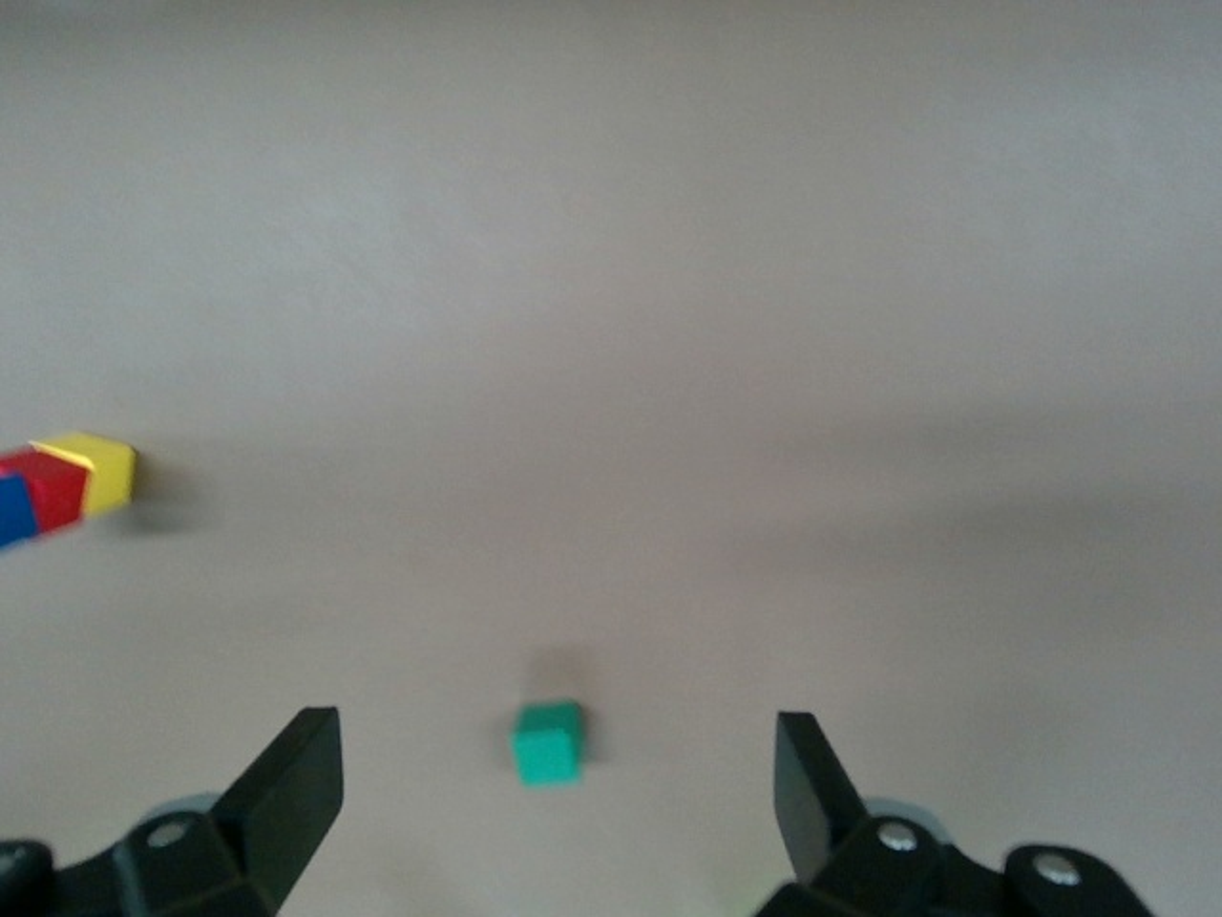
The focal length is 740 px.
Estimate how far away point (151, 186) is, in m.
0.572
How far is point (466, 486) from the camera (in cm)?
61.2
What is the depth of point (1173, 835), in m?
0.643
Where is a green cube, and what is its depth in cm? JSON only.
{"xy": [548, 742], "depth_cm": 59.8}
